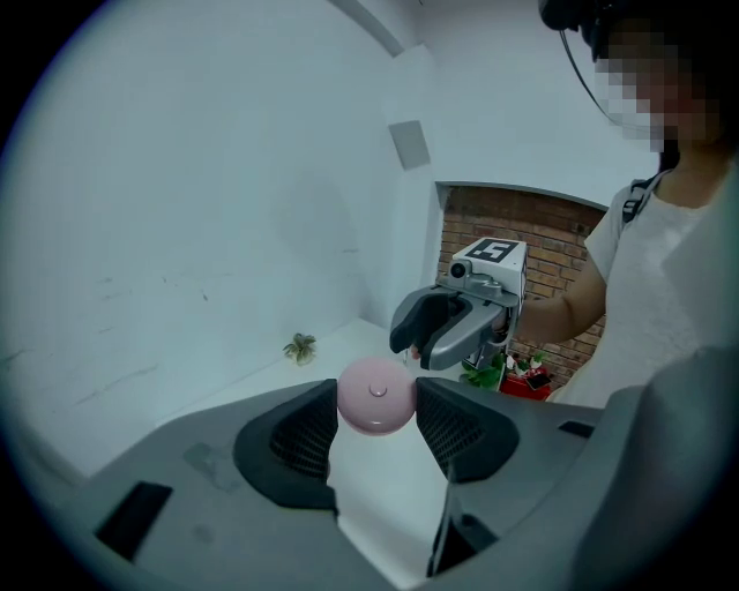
Input: Measure the straight-line distance from the surface at column 426, row 263 to the surface at column 254, row 239. (Unit: cm) Round it. Return JSON.
Output: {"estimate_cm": 78}
Input: What's the spatial distance between the surface at column 507, row 381 and the surface at column 352, row 277 in cm? Round it. Return JSON.
Output: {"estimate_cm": 90}
Input: Is the gap between the camera and the surface at column 425, row 292 smaller than 50 centimetres? Return JSON.
Output: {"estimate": true}
Input: Please report how much more distance separates the camera from the surface at column 426, row 263 than from the surface at column 254, row 239. (Unit: cm) Round it. Return JSON.
Output: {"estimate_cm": 53}
Input: How much distance lies between the surface at column 477, row 164 and the surface at column 425, row 292, point to point in cm? Round it. Return JSON.
Output: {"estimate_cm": 81}
Input: Which has the larger depth value, the surface at column 226, row 216 or the surface at column 507, row 381? Return JSON.
Output: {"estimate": "surface at column 507, row 381"}
